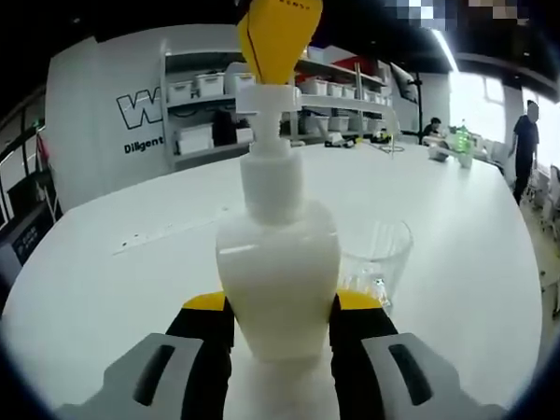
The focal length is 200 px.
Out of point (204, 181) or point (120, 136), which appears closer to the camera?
point (204, 181)

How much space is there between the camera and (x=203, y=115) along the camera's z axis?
2223mm

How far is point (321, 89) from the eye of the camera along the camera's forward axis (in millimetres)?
2486

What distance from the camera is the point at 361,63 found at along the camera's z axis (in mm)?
3246

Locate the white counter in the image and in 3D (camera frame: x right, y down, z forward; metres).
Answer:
[119, 262], at (-0.279, 0.093, 0.252)

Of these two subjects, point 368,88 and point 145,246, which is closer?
point 145,246

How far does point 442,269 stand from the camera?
190 mm

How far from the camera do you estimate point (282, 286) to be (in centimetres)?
8.3

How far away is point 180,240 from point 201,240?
0.141ft

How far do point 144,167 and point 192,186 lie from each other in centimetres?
206.5

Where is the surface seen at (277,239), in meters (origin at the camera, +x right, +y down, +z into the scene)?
(-0.001, 0.012, 0.083)

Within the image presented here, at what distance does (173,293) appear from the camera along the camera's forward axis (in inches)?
8.03

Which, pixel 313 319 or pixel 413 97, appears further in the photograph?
pixel 413 97

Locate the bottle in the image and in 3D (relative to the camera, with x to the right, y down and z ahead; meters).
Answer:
(277, 272), at (-0.001, 0.026, 0.080)

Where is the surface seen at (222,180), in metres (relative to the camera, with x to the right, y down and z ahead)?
(-0.191, -0.098, 0.637)

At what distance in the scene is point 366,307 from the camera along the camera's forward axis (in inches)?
3.42

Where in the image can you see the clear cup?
(379, 258)

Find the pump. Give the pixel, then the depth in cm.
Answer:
(268,99), 7.3 cm

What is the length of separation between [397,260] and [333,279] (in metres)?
0.055

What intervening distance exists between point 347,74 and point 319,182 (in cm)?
330.2

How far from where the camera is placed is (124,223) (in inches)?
15.41
